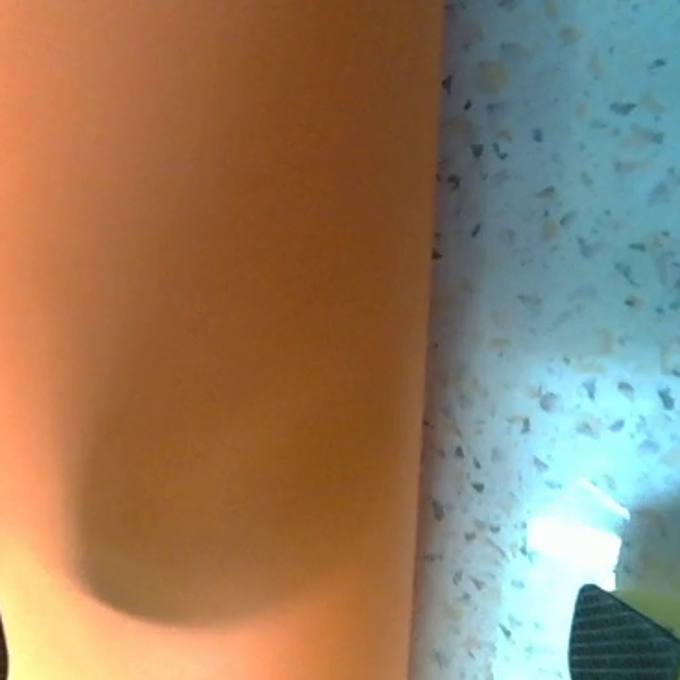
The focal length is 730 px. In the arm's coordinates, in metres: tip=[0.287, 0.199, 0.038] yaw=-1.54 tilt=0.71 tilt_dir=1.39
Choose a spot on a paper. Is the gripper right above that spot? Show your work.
Paper: pixel (126, 278)
Spot straight below the gripper: (346, 581)
Offset right in the image ≈ -0.021 m
Offset up in the image ≈ 0.044 m
Image right, in the arm's axes = (cos(yaw), sin(yaw)) = (cos(-1.54), sin(-1.54)) = (0.031, -1.000)
Image up, in the arm's axes = (-sin(yaw), cos(yaw)) = (1.000, 0.031)
Move = offset right × image right + offset up × image up = -0.021 × (0.031, -1.000) + 0.044 × (1.000, 0.031) = (0.043, 0.022) m
New position = tip + move = (0.287, 0.199) + (0.043, 0.022) = (0.330, 0.221) m
Distance to move = √(0.043² + 0.022²) = 0.048 m
Lined up (within 0.02 m)? 0.048 ≥ 0.02, so no
